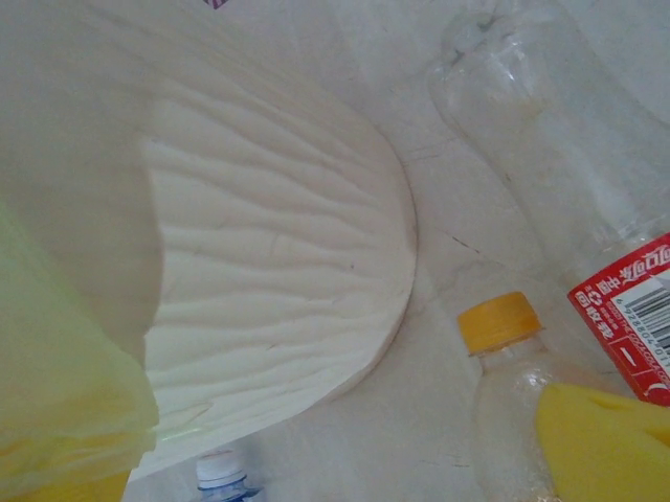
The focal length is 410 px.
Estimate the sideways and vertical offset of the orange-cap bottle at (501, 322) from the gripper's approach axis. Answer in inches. 2.6 inches to the right, then 0.9 inches down
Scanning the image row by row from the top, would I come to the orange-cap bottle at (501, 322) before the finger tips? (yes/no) Yes
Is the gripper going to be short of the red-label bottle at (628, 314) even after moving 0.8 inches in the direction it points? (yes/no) Yes
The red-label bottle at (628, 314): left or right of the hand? Right
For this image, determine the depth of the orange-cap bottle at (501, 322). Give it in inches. About 6.3 inches
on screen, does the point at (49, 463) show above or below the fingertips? Below
